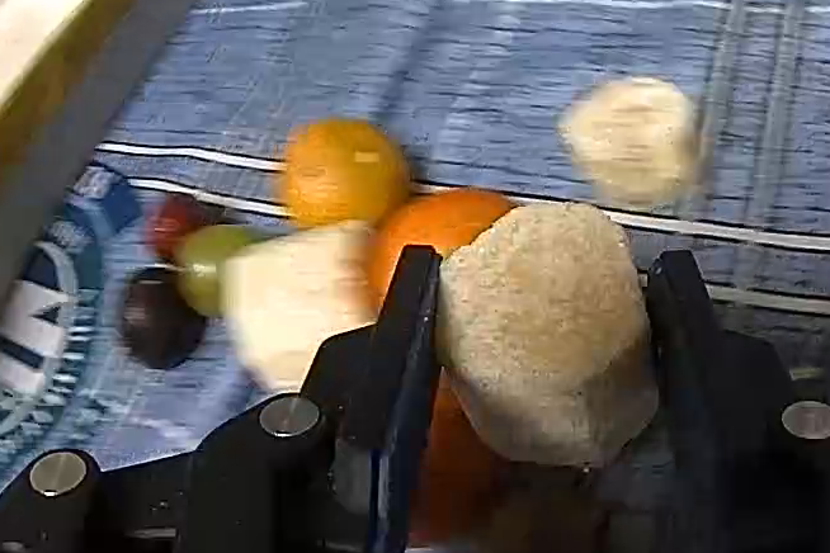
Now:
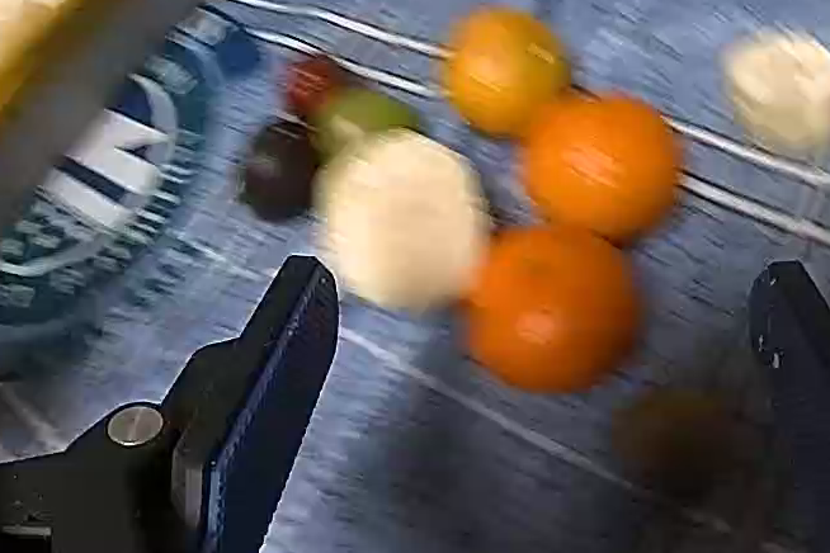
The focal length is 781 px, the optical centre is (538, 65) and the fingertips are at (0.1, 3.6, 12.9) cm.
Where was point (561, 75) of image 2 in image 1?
[400, 173]
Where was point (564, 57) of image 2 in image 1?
[404, 153]
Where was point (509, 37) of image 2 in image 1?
[330, 148]
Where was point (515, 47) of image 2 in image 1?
[339, 157]
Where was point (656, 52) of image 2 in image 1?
[504, 125]
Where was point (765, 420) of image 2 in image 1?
[653, 505]
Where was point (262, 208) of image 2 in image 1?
[146, 357]
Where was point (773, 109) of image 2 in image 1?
[616, 165]
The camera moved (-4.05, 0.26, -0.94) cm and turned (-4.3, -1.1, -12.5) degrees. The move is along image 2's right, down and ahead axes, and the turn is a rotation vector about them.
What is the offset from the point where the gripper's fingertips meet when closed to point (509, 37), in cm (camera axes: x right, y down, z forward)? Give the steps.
Match in image 1: (330, 148)
Lens distortion: small
Without the rotation = (330, 148) rotated by (4.3, 1.1, 12.5) degrees = (340, 44)
Parallax in x = 340 - 509 = -169 px
Pixels from centre = 340 - 538 = -198 px
Depth = (focal length * move right - pixels from centre * move ahead) / parallax = (781 * (-4.05) - (-198) * (-0.94)) / (-169) = (-3163.05 - 186.12) / (-169) = -3349.17 / (-169) = 19.8 cm
Right of the camera = (x - centre x) * depth / focal length = (509 - 538) * 19.8 / 781 = -0.7 cm
Down from the camera = (y - centre y) * depth / focal length = (37 - 65) * 19.8 / 781 = -0.7 cm
Offset = (right, down, depth) - fingertips = (-0.7, -0.7, 19.8) - (0.1, 3.6, 12.9) = (-0.8, -4.3, 6.9) cm
Between the fingers? no
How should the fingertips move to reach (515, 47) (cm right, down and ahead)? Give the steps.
Match in image 1: (339, 157)
Lens distortion: small
Without the rotation = (339, 157) rotated by (4.3, 1.1, 12.5) degrees = (347, 55)
Parallax in x = 347 - 515 = -168 px
Pixels from centre = 347 - 538 = -191 px
Depth = (focal length * move right - pixels from centre * move ahead) / parallax = (781 * (-4.05) - (-191) * (-0.94)) / (-168) = (-3163.05 - 179.54) / (-168) = -3342.59 / (-168) = 19.9 cm
Right of the camera = (x - centre x) * depth / focal length = (515 - 538) * 19.9 / 781 = -0.6 cm
Down from the camera = (y - centre y) * depth / focal length = (47 - 65) * 19.9 / 781 = -0.5 cm
Offset = (right, down, depth) - fingertips = (-0.6, -0.5, 19.9) - (0.1, 3.6, 12.9) = (-0.7, -4.1, 7.0) cm
Between the fingers? no
